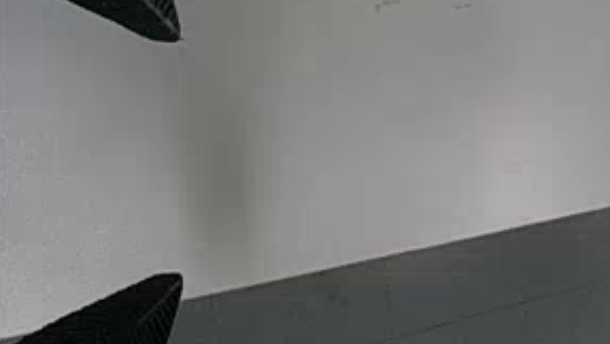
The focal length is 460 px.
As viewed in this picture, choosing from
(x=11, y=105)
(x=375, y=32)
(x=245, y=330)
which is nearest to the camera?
(x=11, y=105)

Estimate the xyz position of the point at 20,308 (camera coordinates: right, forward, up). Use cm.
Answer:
(-12.4, 22.2, -6.0)

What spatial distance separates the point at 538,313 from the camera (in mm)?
1212

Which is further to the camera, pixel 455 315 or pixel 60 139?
pixel 455 315

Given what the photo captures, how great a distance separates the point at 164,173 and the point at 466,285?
1078 mm

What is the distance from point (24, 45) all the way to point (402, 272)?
3.283 ft

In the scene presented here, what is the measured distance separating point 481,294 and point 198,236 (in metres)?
1.096

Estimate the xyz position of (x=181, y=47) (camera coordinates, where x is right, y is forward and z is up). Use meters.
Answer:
(-0.058, 0.228, 0.060)

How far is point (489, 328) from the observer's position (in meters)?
1.176

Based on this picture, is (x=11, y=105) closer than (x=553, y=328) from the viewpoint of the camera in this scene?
Yes

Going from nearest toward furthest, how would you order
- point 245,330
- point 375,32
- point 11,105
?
1. point 11,105
2. point 375,32
3. point 245,330

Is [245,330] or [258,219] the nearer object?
[258,219]

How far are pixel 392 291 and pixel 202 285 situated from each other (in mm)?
932

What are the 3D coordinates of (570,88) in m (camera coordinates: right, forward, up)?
(0.171, 0.276, 0.054)

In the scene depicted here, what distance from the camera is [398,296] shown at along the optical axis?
1107mm

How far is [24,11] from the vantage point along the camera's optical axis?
0.704ft

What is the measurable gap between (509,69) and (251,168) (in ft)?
0.539

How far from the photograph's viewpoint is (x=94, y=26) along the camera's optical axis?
0.724 feet

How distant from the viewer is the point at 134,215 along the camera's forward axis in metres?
0.229

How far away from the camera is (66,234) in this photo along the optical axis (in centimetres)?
22.4

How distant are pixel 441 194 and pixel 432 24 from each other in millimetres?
98

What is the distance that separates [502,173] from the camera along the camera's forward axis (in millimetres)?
269

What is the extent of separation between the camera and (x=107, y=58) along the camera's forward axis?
0.222m
